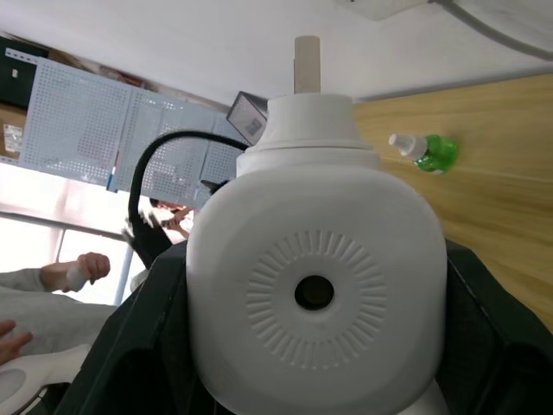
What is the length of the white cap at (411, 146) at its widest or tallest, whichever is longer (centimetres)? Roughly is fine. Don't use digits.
four centimetres
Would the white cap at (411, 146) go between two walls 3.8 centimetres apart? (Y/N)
Y
